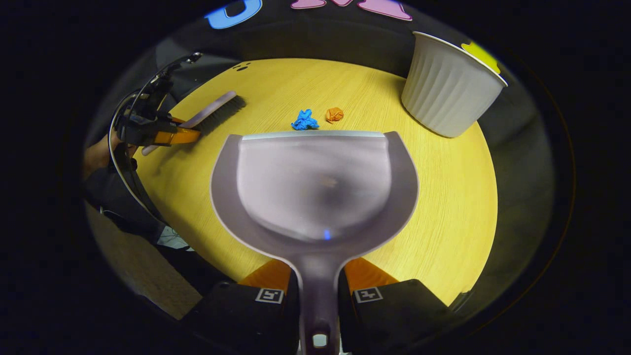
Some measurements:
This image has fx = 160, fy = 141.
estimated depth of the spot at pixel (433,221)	19 centimetres.
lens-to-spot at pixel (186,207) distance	22 centimetres.
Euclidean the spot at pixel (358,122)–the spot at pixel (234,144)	22 centimetres.
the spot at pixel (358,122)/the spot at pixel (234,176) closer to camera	The spot at pixel (234,176).
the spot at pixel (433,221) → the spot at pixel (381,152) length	15 centimetres.
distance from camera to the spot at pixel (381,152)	17 centimetres.
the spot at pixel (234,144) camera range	17 centimetres.
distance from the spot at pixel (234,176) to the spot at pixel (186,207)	17 centimetres.
